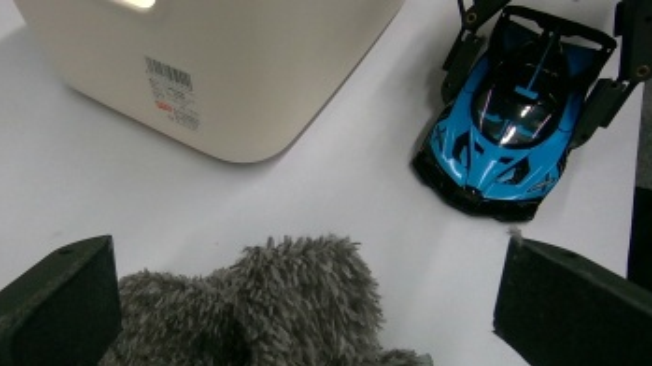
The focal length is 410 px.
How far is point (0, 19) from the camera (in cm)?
30.6
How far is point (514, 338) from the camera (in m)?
0.088
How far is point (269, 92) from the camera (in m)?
0.177
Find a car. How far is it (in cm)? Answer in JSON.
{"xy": [494, 150], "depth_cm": 20.9}
